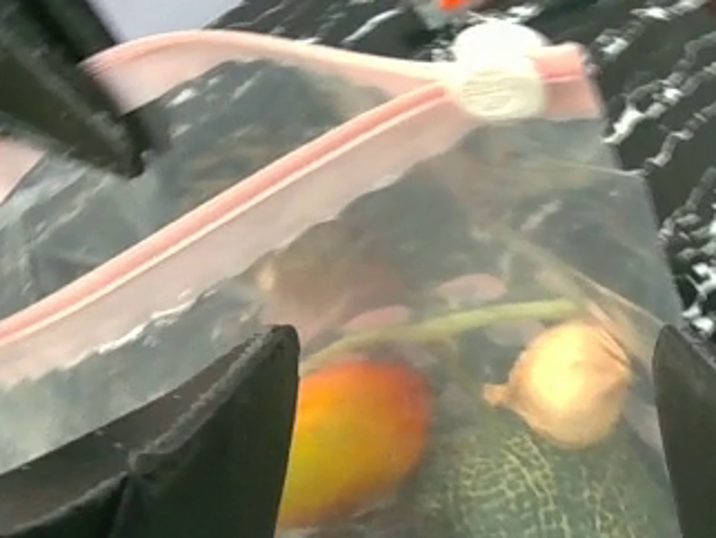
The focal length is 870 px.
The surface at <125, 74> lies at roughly 21.1 cm from the camera.
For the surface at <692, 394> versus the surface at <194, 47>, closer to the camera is the surface at <692, 394>.
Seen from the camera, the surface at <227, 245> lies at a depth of 16.7 cm.
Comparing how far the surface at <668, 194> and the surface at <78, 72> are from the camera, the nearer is the surface at <78, 72>.
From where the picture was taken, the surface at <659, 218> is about 48.7 cm away.
